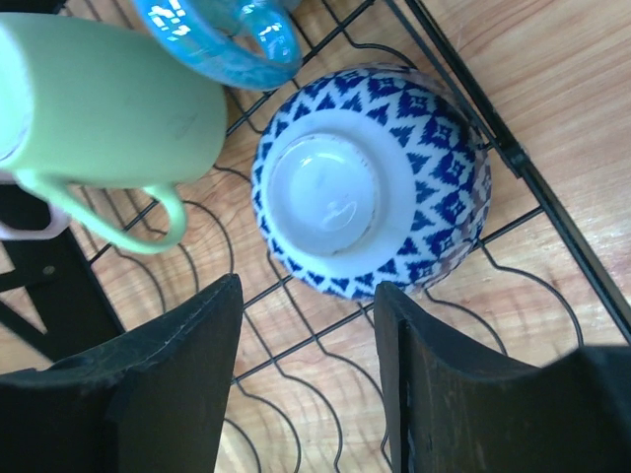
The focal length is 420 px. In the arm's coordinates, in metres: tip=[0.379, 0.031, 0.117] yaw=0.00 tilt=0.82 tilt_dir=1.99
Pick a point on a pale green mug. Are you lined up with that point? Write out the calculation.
Pale green mug: at (79, 108)
Where the gripper would land if lowered vertically: (338, 267)
Error right in the picture ≈ -0.094 m
Error up in the picture ≈ 0.066 m
Picture right, in the arm's axes = (cos(yaw), sin(yaw)) = (cos(0.00), sin(0.00)) = (1.000, 0.000)
Picture up, in the arm's axes = (-sin(yaw), cos(yaw)) = (0.000, 1.000)
Move = error right * picture right + error up * picture up = -0.094 * (1.000, 0.000) + 0.066 * (0.000, 1.000) = (-0.094, 0.066) m
New position = tip + move = (0.379, 0.031) + (-0.094, 0.066) = (0.285, 0.097) m
Distance to move = sqrt((-0.094)^2 + 0.066^2) = 0.115 m
Lined up (within 0.02 m)? 0.115 >= 0.02, so no
